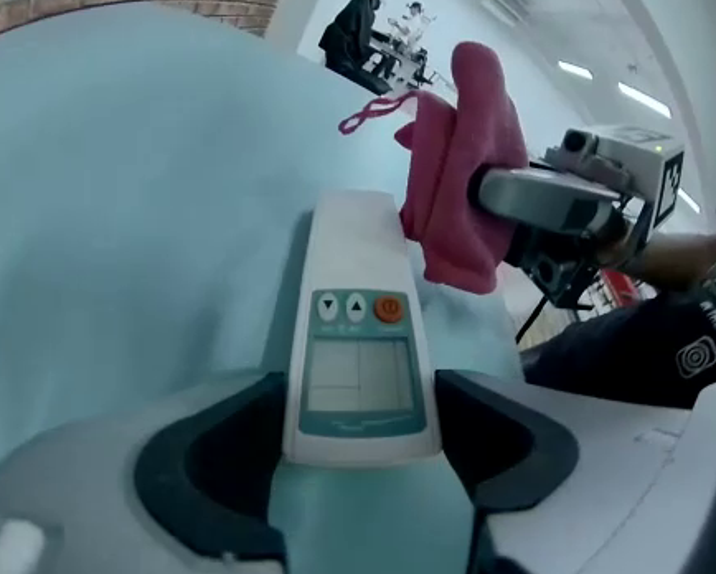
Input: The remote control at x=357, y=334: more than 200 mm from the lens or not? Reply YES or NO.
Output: NO.
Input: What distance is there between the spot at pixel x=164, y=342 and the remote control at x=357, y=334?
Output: About 83 mm.
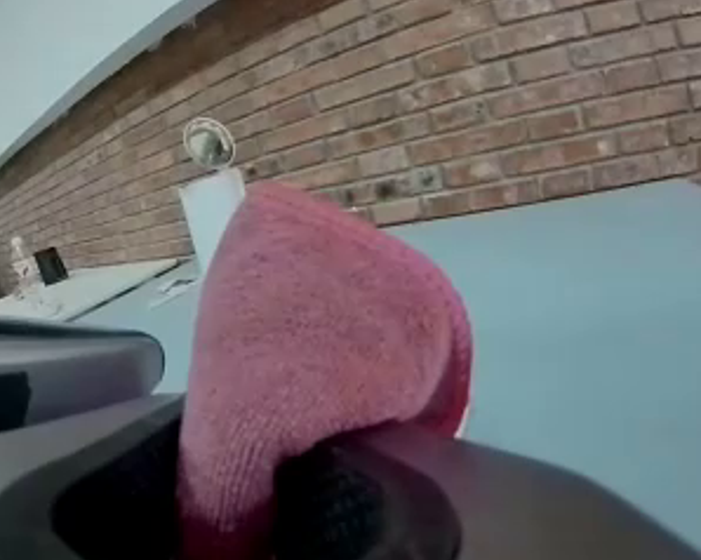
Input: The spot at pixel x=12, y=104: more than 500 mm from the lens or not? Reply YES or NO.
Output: YES.
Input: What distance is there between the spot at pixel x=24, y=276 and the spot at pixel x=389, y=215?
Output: About 1016 mm.
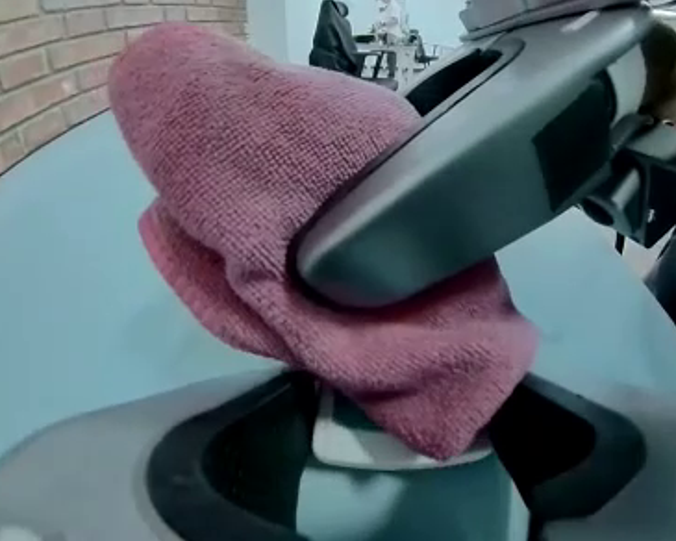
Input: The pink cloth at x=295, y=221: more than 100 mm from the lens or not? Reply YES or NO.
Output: NO.
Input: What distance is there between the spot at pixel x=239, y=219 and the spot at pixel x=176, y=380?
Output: About 89 mm.
